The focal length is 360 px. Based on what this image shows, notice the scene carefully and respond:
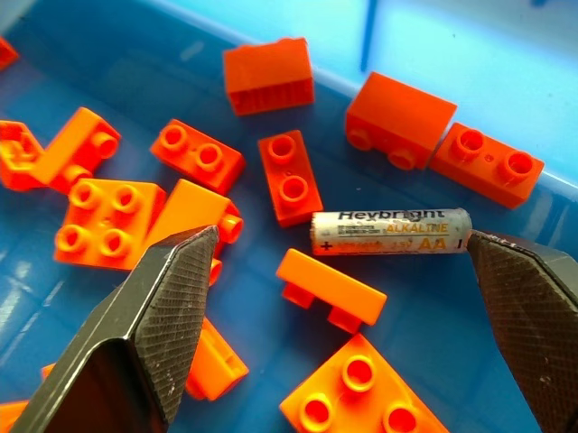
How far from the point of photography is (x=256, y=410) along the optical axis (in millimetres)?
113

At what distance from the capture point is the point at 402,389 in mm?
100

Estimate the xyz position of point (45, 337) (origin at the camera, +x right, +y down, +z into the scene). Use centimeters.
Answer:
(-8.7, 4.5, 12.9)

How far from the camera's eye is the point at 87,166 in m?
0.14

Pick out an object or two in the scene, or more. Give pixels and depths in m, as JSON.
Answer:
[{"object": "orange bricks", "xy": [291, 176], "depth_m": 0.123}]

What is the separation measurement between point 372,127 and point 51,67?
0.15 meters

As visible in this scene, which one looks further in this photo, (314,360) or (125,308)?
(314,360)

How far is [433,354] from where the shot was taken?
111 millimetres

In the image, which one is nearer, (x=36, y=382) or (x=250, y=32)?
(x=36, y=382)

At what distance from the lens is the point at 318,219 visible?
4.63 inches

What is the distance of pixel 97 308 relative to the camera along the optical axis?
2.44 inches

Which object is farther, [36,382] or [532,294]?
[36,382]

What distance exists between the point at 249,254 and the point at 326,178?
0.133ft

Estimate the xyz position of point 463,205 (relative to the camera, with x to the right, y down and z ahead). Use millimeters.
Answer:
(64, -4, 127)

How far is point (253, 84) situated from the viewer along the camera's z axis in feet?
0.44

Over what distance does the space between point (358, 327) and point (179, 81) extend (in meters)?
0.13

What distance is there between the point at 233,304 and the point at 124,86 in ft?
0.37

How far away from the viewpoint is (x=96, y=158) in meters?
0.15
